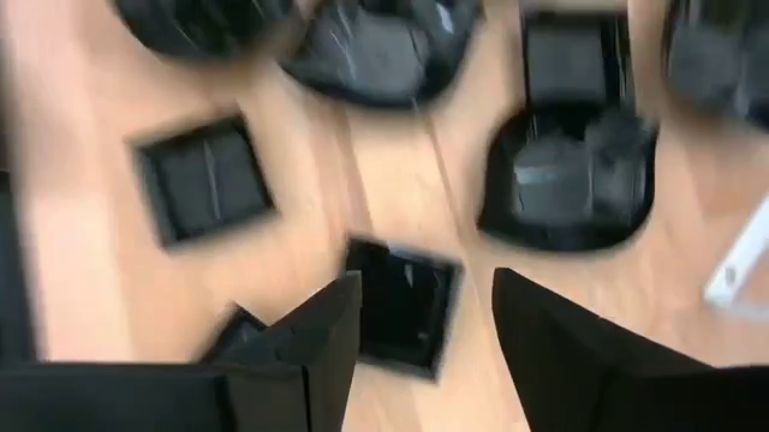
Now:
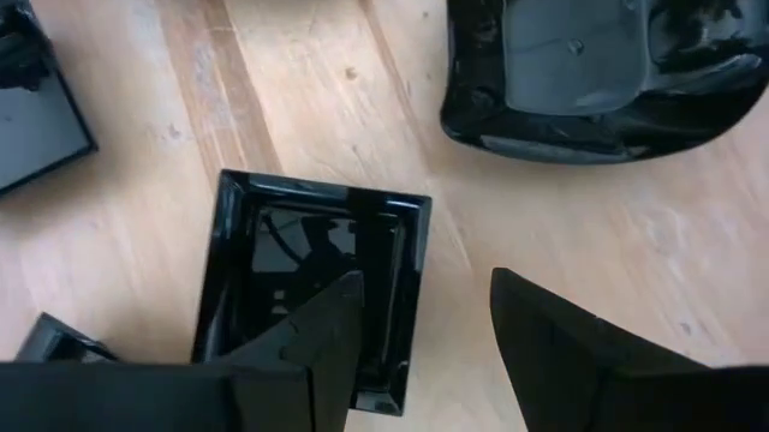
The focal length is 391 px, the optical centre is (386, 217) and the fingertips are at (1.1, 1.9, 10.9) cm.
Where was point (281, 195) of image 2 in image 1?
[374, 248]
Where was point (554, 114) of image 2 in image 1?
[536, 226]
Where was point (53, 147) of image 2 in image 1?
[245, 202]
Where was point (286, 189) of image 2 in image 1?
[378, 245]
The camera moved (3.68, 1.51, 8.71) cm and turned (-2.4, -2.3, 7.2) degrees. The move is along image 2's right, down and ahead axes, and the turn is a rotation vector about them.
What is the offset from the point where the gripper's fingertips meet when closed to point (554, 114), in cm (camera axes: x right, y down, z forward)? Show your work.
Same point in image 1: (536, 226)
Lens distortion: small
Without the rotation = (536, 226) rotated by (2.4, 2.3, -7.2) degrees = (553, 189)
Disparity in y = 189 − 114 = 75 px
Pixels from centre = 189 − 217 = -28 px
Depth = (focal length × move down − pixels from centre × move ahead) / disparity = (391 × 1.51 − (-28) × 8.71) / 75 = (590.41 − (-243.88)) / 75 = 834.29 / 75 = 11.1 cm
Right of the camera = (x − centre x) × depth / focal length = (554 − 386) × 11.1 / 391 = 4.8 cm
Down from the camera = (y − centre y) × depth / focal length = (114 − 217) × 11.1 / 391 = -2.9 cm
Offset = (right, down, depth) − fingertips = (4.8, -2.9, 11.1) − (1.1, 1.9, 10.9) = (3.7, -4.8, 0.2) cm
Between the fingers? no
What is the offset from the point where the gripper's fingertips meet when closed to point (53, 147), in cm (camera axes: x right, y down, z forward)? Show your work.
Same point in image 1: (245, 202)
Lens distortion: small
Without the rotation = (245, 202) rotated by (2.4, 2.3, -7.2) degrees = (260, 203)
Disparity in x = 260 − 53 = 207 px
Pixels from centre = 260 − 386 = -126 px
Depth = (focal length × move right − pixels from centre × move ahead) / disparity = (391 × 3.68 − (-126) × 8.71) / 207 = (1438.88 − (-1097.46)) / 207 = 2536.34 / 207 = 12.3 cm
Right of the camera ≈ -10.6 cm
Down from the camera ≈ -2.3 cm
Offset = (right, down, depth) − fingertips = (-10.6, -2.3, 12.3) − (1.1, 1.9, 10.9) = (-11.7, -4.2, 1.4) cm
Between the fingers? no
